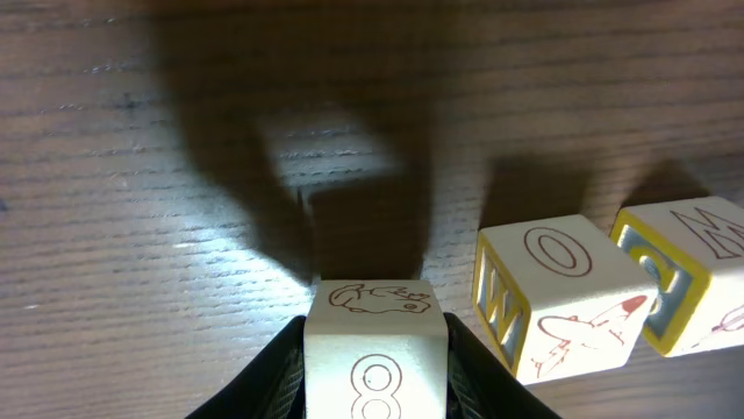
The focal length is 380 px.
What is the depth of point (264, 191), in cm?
9.1
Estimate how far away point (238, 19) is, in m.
0.072
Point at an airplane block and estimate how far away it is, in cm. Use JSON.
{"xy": [564, 296], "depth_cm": 8.3}
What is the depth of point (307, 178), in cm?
9.1
